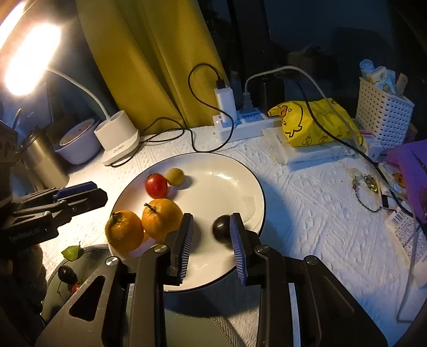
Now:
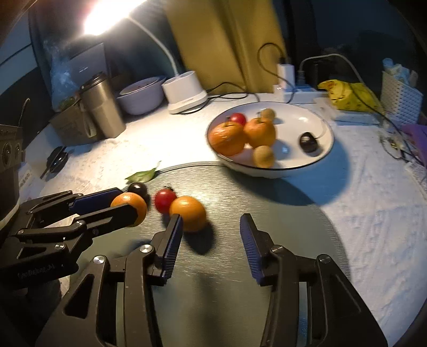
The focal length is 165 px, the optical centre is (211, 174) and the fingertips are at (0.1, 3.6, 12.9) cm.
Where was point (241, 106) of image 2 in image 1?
[162, 162]
